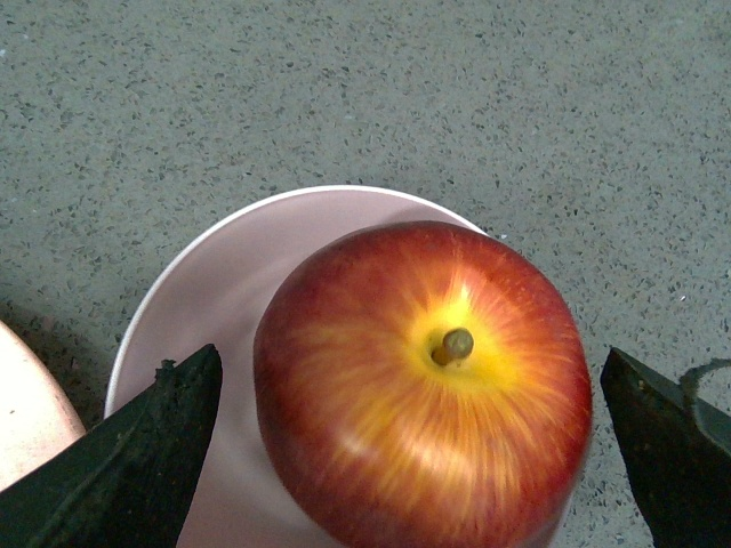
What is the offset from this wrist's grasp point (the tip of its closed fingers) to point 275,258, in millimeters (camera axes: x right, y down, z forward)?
(-38, -25, 39)

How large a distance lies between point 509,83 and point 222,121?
132mm

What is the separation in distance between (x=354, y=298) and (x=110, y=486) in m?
0.049

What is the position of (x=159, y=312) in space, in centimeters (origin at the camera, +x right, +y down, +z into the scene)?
(-5.1, 0.8, 11.3)

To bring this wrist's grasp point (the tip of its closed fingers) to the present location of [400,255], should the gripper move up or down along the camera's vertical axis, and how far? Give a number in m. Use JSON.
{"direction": "up", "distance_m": 0.024}

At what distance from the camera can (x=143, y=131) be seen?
17.8 centimetres

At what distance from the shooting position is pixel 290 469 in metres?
0.084

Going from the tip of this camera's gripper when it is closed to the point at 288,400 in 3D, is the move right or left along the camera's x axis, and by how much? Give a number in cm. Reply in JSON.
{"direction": "left", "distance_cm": 2.4}

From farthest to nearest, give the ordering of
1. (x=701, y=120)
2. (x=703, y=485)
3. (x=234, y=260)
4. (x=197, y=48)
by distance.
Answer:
(x=701, y=120) > (x=197, y=48) > (x=234, y=260) > (x=703, y=485)

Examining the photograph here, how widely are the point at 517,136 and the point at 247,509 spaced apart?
18.1cm

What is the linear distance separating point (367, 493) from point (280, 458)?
0.019 metres

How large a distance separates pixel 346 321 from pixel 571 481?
0.170ft

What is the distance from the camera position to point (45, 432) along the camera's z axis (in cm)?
11.6

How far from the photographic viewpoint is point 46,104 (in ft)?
0.578

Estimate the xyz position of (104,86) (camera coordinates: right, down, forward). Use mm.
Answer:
(-105, -79, 182)

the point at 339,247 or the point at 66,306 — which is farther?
the point at 66,306

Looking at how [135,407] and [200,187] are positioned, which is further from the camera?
[200,187]

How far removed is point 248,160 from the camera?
0.590ft

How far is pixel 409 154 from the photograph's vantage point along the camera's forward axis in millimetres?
191

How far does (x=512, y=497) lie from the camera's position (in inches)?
3.06

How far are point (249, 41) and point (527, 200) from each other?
0.456 feet

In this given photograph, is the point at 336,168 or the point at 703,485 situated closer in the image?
the point at 703,485

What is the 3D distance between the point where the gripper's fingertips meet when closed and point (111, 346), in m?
0.104

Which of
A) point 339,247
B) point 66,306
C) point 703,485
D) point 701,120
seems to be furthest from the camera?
point 701,120

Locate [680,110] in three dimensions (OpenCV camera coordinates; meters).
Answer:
(0.155, -0.084, 0.222)

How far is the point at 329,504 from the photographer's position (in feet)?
0.263

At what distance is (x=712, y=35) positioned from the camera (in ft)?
0.799
